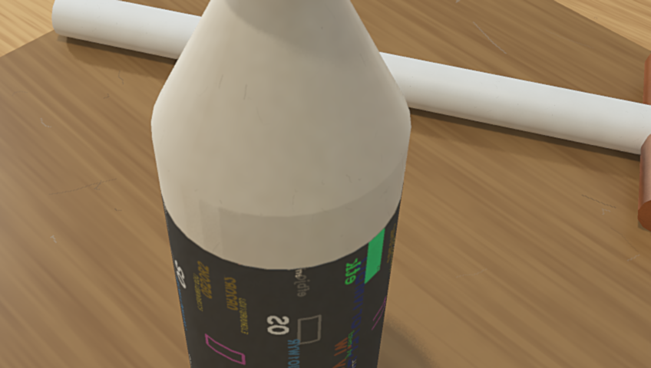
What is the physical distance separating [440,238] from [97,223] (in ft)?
0.520

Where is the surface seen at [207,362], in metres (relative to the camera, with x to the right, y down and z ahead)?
(-0.038, 0.057, 0.282)

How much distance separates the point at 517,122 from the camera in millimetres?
440

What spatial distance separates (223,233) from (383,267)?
2.23 inches

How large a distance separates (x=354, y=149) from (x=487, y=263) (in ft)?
0.657

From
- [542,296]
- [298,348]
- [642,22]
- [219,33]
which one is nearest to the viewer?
[219,33]

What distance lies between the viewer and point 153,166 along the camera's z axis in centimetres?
43.0

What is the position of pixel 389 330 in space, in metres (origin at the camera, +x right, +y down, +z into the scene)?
(0.027, 0.062, 0.371)

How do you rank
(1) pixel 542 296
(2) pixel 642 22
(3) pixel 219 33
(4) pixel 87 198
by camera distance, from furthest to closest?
1. (2) pixel 642 22
2. (4) pixel 87 198
3. (1) pixel 542 296
4. (3) pixel 219 33

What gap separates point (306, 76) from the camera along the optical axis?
20.1 centimetres

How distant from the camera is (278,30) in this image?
0.641 ft

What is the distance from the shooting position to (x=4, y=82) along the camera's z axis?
18.40 inches

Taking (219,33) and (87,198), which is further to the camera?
(87,198)

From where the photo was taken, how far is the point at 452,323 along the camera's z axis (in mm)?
374

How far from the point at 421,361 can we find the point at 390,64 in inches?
6.29

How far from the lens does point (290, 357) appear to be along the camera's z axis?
0.858 feet

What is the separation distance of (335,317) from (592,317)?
17.0 centimetres

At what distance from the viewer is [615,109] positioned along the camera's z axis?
1.410ft

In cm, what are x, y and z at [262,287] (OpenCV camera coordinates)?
(-1.7, 2.8, 23.5)

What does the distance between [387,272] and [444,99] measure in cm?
19.6

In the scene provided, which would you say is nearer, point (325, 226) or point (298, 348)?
point (325, 226)

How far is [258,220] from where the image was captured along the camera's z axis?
214mm
